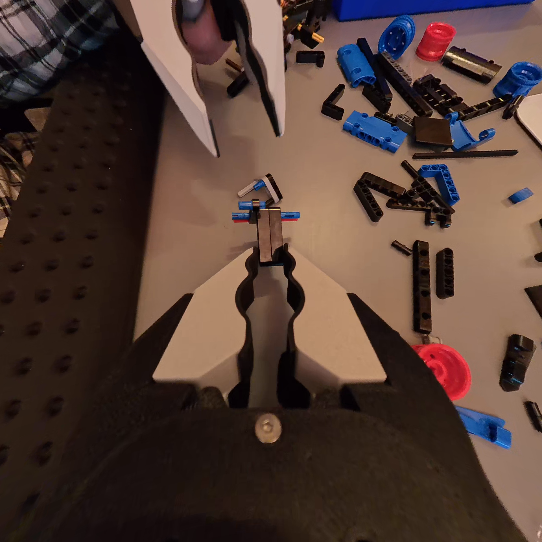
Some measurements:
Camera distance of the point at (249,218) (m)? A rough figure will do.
0.15

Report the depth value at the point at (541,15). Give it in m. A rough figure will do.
0.29

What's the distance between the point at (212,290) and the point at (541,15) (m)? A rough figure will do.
0.53

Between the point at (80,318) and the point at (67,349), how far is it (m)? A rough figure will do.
0.02

